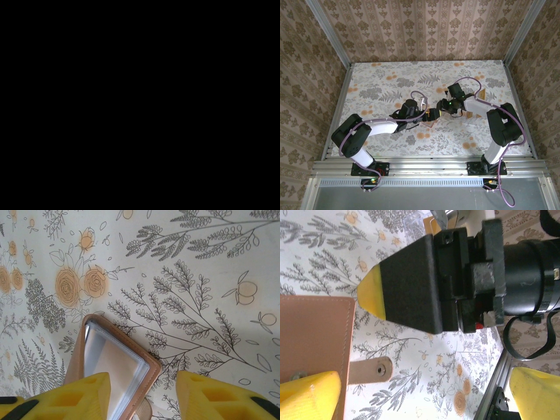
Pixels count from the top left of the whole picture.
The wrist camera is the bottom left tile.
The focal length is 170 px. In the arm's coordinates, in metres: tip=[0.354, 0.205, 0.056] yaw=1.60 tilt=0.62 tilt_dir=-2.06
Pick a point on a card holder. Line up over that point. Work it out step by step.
Card holder: pixel (114, 364)
Where the gripper would land: (172, 354)
Error right in the image ~ -0.043 m
Error up in the image ~ -0.012 m
Image right, in the arm's axes = (cos(yaw), sin(yaw)) = (cos(1.60), sin(1.60)) = (-0.029, 1.000)
Image up, in the arm's axes = (-sin(yaw), cos(yaw)) = (-1.000, -0.029)
Move = error right * image right + error up * image up = -0.043 * (-0.029, 1.000) + (-0.012) * (-1.000, -0.029) = (0.013, -0.043) m
New position = tip + move = (0.354, 0.205) + (0.013, -0.043) = (0.367, 0.162) m
Length of the move = sqrt(0.013**2 + (-0.043)**2) = 0.045 m
Already lined up (within 0.02 m)? 0.045 >= 0.02, so no
